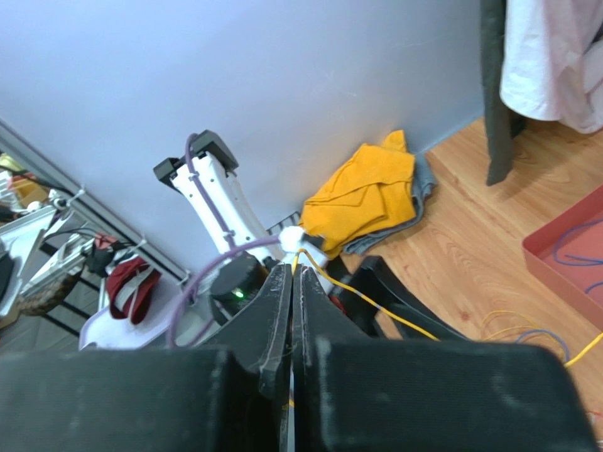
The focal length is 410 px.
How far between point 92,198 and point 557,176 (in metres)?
0.81

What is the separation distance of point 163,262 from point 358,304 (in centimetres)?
61.0

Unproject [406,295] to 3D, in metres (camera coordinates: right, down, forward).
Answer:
(0.096, 0.063, 0.372)

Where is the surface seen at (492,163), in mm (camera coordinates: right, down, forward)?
(299, -98, 638)

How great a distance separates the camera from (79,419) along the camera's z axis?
1.20 inches

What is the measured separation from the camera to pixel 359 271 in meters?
0.37

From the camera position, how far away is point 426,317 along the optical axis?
1.183 ft

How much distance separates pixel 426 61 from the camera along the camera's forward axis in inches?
30.90

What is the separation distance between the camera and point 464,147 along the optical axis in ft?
2.62

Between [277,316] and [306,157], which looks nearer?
[277,316]

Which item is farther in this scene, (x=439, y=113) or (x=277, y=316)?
(x=439, y=113)

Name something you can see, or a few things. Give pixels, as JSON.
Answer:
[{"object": "yellow cable", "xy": [363, 296]}]

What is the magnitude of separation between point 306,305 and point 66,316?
2.21 m

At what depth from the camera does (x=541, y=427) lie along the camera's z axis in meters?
0.03

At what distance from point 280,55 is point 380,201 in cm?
30.9

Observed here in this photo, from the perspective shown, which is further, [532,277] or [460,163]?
[460,163]

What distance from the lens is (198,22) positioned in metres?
0.63

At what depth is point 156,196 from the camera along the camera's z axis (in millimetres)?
786
